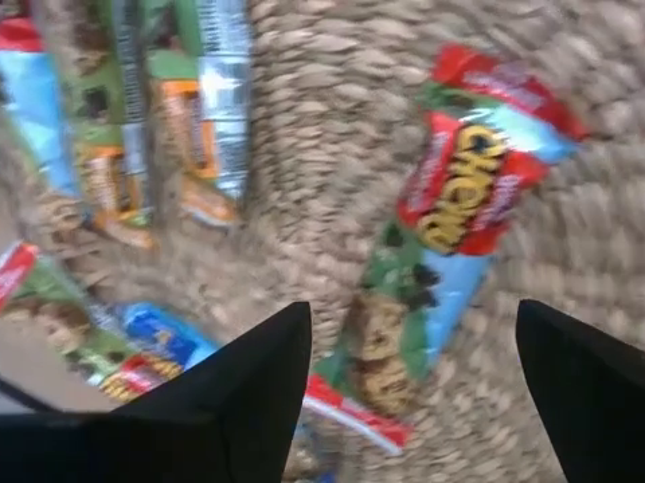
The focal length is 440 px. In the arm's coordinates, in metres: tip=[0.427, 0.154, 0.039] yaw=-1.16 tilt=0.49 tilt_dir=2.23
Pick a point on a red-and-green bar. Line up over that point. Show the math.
Red-and-green bar: at (441, 255)
Where the gripper would land: (446, 269)
Error right in the image: about -0.002 m
Error up in the image: about 0.004 m
Image right, in the arm's axes = (cos(yaw), sin(yaw)) = (cos(-1.16), sin(-1.16)) = (0.399, -0.917)
Image up, in the arm's axes = (-sin(yaw), cos(yaw)) = (0.917, 0.399)
Move = error right * image right + error up * image up = -0.002 * (0.399, -0.917) + 0.004 * (0.917, 0.399) = (0.003, 0.003) m
Goal = tip + move = (0.427, 0.154) + (0.003, 0.003) = (0.430, 0.157) m
Length of the move = sqrt(0.003^2 + 0.003^2) = 0.004 m
Already lined up (within 0.02 m)? 0.004 < 0.02, so yes
